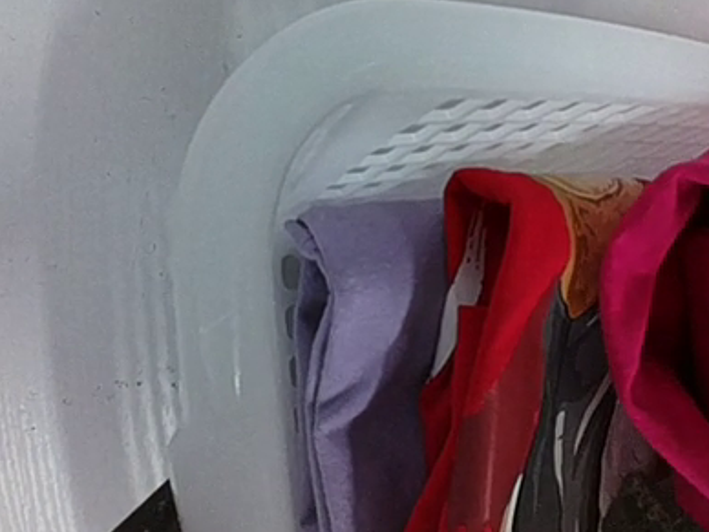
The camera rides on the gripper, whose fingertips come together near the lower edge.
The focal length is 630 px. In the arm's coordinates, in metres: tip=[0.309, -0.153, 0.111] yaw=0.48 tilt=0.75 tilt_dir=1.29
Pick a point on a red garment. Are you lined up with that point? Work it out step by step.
Red garment: pixel (492, 392)
Going straight down, the gripper lands at: (230, 383)
Gap right in the picture ≈ 0.043 m
Gap up in the picture ≈ 0.008 m
Picture right, in the arm's axes = (cos(yaw), sin(yaw)) = (cos(0.48), sin(0.48)) = (0.887, 0.462)
Picture up, in the arm's axes = (-sin(yaw), cos(yaw)) = (-0.462, 0.887)
Move = gap right * picture right + gap up * picture up = 0.043 * (0.887, 0.462) + 0.008 * (-0.462, 0.887) = (0.034, 0.027) m
New position = tip + move = (0.309, -0.153) + (0.034, 0.027) = (0.343, -0.126) m
Length of the move = sqrt(0.034^2 + 0.027^2) = 0.043 m
Lined up (within 0.02 m)? 0.043 >= 0.02, so no
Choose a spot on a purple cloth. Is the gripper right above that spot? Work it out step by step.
Purple cloth: pixel (346, 355)
Going straight down, the gripper lands at: (230, 383)
Gap right in the picture ≈ 0.016 m
Gap up in the picture ≈ 0.016 m
Picture right, in the arm's axes = (cos(yaw), sin(yaw)) = (cos(0.48), sin(0.48)) = (0.887, 0.462)
Picture up, in the arm's axes = (-sin(yaw), cos(yaw)) = (-0.462, 0.887)
Move = gap right * picture right + gap up * picture up = 0.016 * (0.887, 0.462) + 0.016 * (-0.462, 0.887) = (0.007, 0.022) m
New position = tip + move = (0.309, -0.153) + (0.007, 0.022) = (0.316, -0.131) m
Length of the move = sqrt(0.007^2 + 0.022^2) = 0.023 m
Lined up (within 0.02 m)? 0.023 >= 0.02, so no
